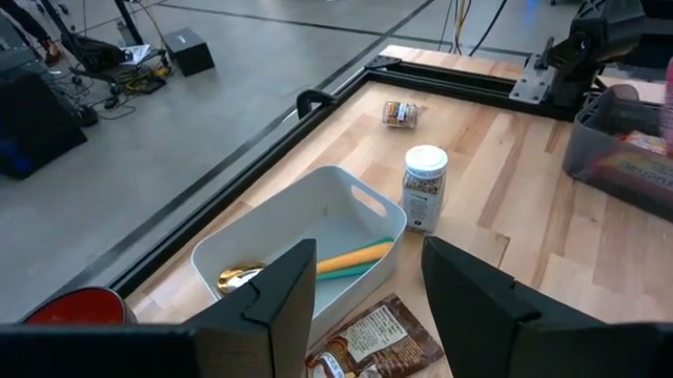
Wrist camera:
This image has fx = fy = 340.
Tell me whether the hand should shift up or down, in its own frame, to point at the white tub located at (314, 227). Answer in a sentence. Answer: To aim directly at the white tub located at (314, 227), the end effector must shift, in its own frame, down.
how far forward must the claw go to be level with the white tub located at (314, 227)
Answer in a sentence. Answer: Moving straight along its axis, the tool tip reaches the level of the white tub located at (314, 227) after 31.0 centimeters.
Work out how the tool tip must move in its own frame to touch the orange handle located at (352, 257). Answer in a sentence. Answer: In the end effector's own frame, reaching the orange handle located at (352, 257) takes a move of 0.4 centimeters right, 14.2 centimeters down and 23.4 centimeters forward.
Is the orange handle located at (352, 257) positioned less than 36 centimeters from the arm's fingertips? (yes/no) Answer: yes
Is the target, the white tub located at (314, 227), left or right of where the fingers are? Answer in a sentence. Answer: Relative to the end effector, the white tub located at (314, 227) falls on the left.
